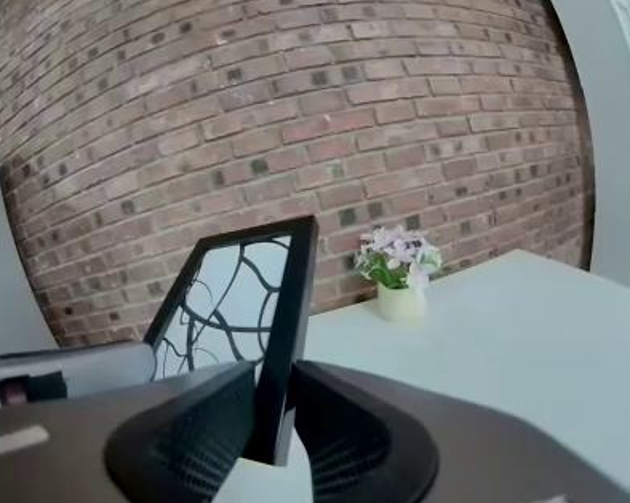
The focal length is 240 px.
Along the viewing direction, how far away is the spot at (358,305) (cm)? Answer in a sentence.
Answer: The spot at (358,305) has a depth from the camera of 62.2 cm.
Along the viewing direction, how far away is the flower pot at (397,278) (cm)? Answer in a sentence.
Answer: The flower pot at (397,278) has a depth from the camera of 50.7 cm.
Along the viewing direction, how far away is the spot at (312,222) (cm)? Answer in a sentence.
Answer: The spot at (312,222) has a depth from the camera of 16.2 cm.
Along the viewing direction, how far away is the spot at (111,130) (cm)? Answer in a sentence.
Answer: The spot at (111,130) has a depth from the camera of 43.6 cm.
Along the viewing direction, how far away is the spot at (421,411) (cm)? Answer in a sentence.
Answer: The spot at (421,411) has a depth from the camera of 6.9 cm.
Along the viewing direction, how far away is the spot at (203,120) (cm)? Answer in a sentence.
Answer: The spot at (203,120) has a depth from the camera of 48.2 cm.
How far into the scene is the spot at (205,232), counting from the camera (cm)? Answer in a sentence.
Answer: The camera sees the spot at (205,232) at a depth of 54.8 cm.
